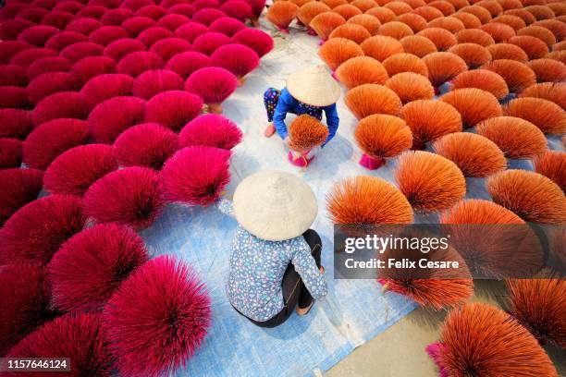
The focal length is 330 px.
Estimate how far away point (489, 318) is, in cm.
155.7
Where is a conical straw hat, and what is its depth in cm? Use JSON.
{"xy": [275, 205], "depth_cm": 145.7}
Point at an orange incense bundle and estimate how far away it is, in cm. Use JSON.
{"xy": [428, 279], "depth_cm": 173.6}
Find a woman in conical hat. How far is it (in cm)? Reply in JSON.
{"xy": [274, 249], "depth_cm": 154.1}
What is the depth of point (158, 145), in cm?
230.6
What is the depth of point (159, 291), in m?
1.625
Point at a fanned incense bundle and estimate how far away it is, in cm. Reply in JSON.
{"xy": [367, 202], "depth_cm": 194.4}
